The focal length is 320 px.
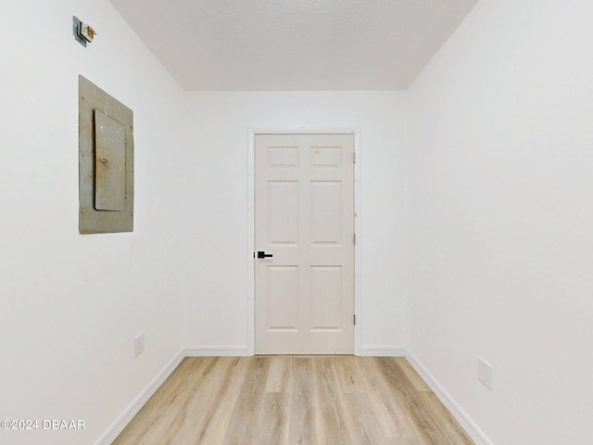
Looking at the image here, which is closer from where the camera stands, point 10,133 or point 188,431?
point 10,133

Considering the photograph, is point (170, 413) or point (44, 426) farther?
point (170, 413)

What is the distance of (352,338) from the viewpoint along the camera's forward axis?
2959 millimetres

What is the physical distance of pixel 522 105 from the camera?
57.0 inches

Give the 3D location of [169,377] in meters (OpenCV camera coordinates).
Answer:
(-1.02, 1.24, 2.55)

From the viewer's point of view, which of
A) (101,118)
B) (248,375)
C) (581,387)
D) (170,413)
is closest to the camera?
(581,387)

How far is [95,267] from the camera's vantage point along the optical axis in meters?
1.65

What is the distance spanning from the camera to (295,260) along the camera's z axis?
9.79ft

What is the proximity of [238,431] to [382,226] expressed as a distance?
6.49 ft

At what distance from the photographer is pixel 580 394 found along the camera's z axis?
1.15 m

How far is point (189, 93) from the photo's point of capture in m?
2.96

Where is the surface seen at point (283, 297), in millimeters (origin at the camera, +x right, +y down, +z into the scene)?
(-126, 699, 2982)

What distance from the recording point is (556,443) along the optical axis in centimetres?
125

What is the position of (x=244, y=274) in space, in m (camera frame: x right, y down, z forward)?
(-0.49, 0.49, 2.96)

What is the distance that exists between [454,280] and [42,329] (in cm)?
219

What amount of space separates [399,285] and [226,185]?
1.86 m

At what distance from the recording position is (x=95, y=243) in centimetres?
166

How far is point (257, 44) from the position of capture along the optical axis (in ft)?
7.23

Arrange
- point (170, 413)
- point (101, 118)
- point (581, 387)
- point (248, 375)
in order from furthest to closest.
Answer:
point (248, 375)
point (170, 413)
point (101, 118)
point (581, 387)

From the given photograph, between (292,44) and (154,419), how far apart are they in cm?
262

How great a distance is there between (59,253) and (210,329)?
1802mm

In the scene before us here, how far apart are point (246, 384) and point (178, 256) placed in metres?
1.23

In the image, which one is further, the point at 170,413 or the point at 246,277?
the point at 246,277
